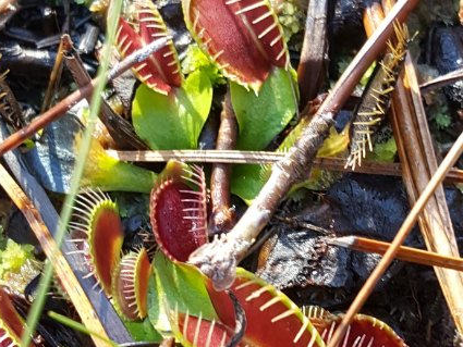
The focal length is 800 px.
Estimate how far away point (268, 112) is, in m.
0.185
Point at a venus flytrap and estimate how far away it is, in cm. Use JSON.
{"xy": [163, 85], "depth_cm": 18.6}
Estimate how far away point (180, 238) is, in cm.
17.6
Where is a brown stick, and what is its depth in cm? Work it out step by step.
Pixel: (223, 172)
Edge pixels: (219, 233), (229, 87)
Span in pixels = √((229 - 219)² + (233 - 87)²) = 146 px
Actual span ≈ 3.3 cm
Distance = focal length · actual span / span in pixels = 800 · 3.3 / 146 = 18.1 cm
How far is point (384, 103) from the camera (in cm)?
17.6
